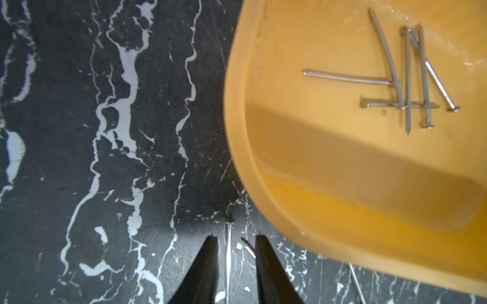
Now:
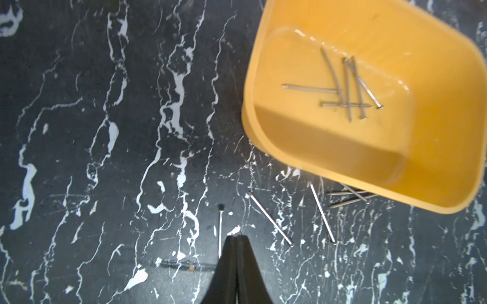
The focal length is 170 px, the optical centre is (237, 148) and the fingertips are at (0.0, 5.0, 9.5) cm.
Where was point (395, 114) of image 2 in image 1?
[474, 120]
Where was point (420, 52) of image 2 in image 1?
out of view
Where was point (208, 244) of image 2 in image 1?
out of view
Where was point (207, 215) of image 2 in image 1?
[176, 275]
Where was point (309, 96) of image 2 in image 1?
[345, 89]
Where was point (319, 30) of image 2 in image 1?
out of view
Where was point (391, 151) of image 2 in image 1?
[462, 176]
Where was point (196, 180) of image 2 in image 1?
[159, 224]
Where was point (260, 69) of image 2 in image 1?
[264, 42]
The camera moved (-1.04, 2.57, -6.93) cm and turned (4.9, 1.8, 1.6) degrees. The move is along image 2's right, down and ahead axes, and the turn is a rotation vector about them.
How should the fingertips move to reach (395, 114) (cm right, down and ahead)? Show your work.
Same point in image 1: (474, 120)
Lens distortion: small
Without the rotation = (474, 120) rotated by (-4.9, -1.8, -1.6) degrees = (456, 129)
Shift in x = 456 - 395 = 61 px
Pixels from centre = 456 - 237 = 219 px
Depth = (focal length * move right - pixels from centre * move ahead) / shift = (170 * (-1.04) - 219 * (-6.93)) / 61 = (-176.8 - (-1517.67)) / 61 = 1340.87 / 61 = 22.0 cm
Right of the camera: about 20.5 cm
Down from the camera: about -4.1 cm
Offset = (right, down, depth) - fingertips = (20.5, -4.1, 22.0) - (0.0, 5.0, 9.5) = (20.5, -9.1, 12.5) cm
Between the fingers? no
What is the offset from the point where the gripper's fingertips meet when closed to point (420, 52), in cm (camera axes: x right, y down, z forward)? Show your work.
Same point in image 1: out of view, so can't triangulate
Depth: about 18.2 cm
Right of the camera: about 19.6 cm
Down from the camera: about -9.6 cm
Offset = (right, down, depth) - fingertips = (19.6, -9.6, 18.2) - (0.0, 5.0, 9.5) = (19.6, -14.6, 8.7) cm
Between the fingers? no
